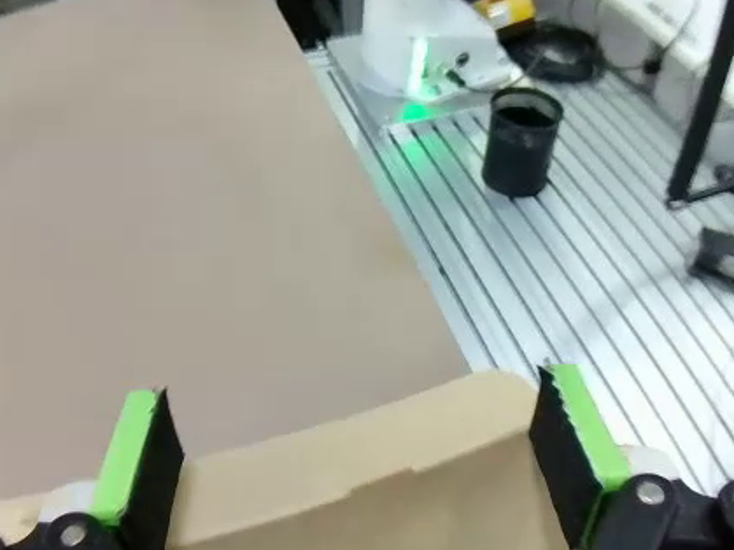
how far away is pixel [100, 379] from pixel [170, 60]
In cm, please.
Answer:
39.7
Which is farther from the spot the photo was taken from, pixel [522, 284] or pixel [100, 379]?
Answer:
pixel [522, 284]
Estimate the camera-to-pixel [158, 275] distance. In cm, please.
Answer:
44.3
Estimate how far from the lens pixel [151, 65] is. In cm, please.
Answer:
63.3
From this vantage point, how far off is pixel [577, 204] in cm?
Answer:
69.9
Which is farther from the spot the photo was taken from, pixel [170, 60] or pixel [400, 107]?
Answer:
pixel [400, 107]
